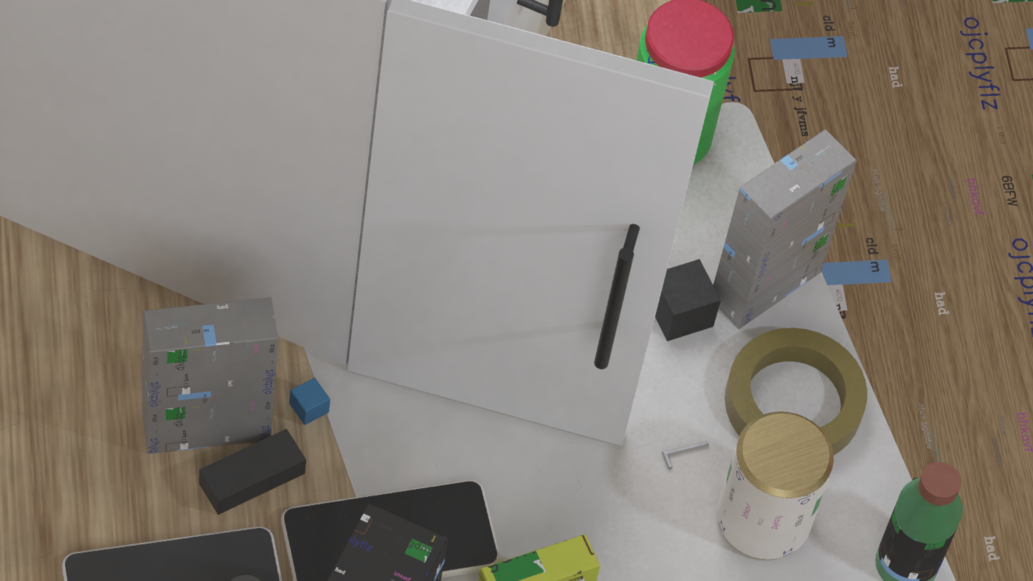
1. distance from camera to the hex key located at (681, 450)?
Looks like 2.79 m.
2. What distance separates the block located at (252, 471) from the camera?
About 2.73 m from the camera.
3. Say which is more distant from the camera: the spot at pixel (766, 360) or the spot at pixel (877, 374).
The spot at pixel (877, 374) is deeper.
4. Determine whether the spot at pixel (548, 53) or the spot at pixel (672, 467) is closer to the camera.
The spot at pixel (548, 53), it seems.
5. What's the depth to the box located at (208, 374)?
2.66 m, roughly.
